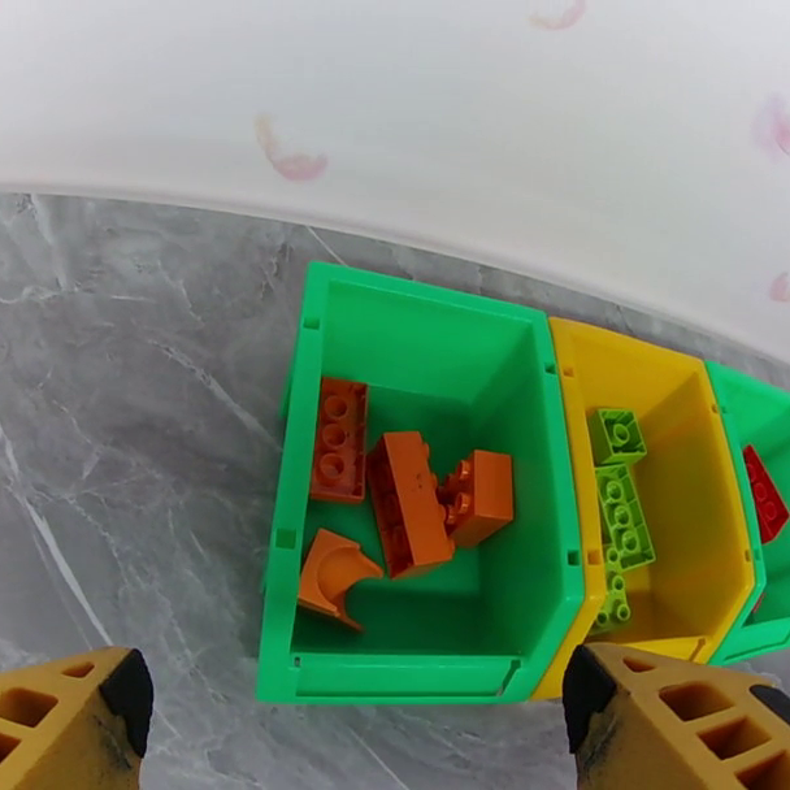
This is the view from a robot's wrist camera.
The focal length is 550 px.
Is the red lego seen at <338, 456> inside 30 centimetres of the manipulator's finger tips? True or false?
True
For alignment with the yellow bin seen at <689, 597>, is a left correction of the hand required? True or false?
False
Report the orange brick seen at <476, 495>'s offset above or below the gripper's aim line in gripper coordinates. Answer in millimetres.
Shift 55 millimetres down.
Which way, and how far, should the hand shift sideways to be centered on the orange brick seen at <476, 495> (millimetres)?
My estimate is 49 millimetres to the right.
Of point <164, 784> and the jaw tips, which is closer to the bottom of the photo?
Point <164, 784> is closer to the bottom edge than the jaw tips.
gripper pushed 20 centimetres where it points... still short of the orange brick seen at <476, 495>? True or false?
False
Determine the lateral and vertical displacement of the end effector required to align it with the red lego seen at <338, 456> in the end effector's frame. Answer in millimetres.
You'd move 12 millimetres to the left and 56 millimetres down.
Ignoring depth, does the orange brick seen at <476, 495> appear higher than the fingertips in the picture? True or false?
True.
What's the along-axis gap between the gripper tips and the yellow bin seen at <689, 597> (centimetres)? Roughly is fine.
Close to 12 centimetres.
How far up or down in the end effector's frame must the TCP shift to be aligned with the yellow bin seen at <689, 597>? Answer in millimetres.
It's 124 millimetres down.
